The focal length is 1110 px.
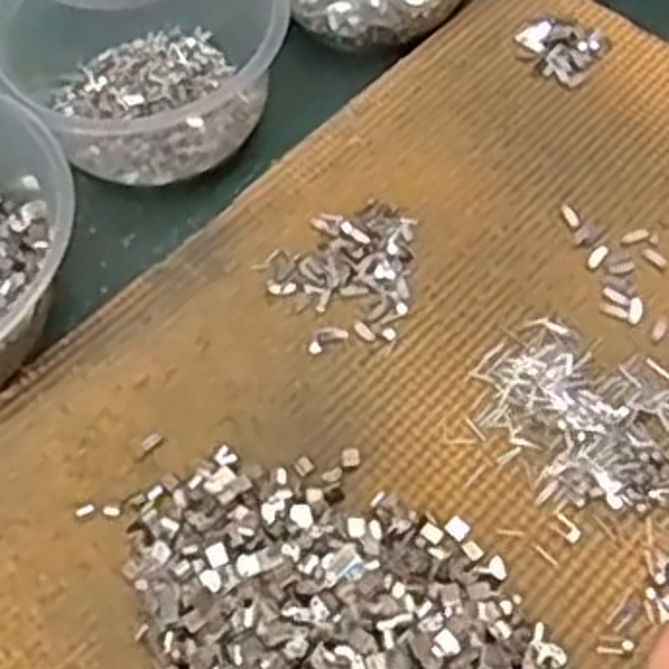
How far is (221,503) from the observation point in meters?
0.35

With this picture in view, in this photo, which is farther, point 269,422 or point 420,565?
point 269,422

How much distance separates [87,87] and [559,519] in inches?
9.96

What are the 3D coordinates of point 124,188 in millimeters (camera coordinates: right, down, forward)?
(-83, -58, 436)

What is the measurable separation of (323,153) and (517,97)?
0.08m

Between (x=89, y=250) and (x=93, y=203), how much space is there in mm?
20

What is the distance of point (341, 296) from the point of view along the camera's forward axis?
1.300ft

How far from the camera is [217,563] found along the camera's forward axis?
1.100ft

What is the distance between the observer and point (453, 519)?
35.0cm

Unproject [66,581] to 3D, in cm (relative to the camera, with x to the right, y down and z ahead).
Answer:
(-8.3, 7.6, 35.2)

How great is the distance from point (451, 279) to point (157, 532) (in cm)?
13.6

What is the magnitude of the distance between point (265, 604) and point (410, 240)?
0.481 feet

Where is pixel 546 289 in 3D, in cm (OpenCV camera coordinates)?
(7.5, -1.6, 39.5)

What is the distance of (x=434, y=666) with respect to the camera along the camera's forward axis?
315 millimetres

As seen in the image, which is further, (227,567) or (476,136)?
(476,136)

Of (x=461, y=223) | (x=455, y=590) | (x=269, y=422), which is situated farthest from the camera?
(x=461, y=223)

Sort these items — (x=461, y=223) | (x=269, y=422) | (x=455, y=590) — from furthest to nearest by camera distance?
(x=461, y=223), (x=269, y=422), (x=455, y=590)

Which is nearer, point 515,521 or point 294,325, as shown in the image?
point 515,521

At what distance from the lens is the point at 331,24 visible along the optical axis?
1.495 ft

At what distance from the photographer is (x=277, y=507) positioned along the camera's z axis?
349 mm

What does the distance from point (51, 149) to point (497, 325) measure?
0.544 ft

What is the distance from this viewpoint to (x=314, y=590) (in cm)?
32.0

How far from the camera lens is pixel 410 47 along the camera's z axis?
47.1 cm
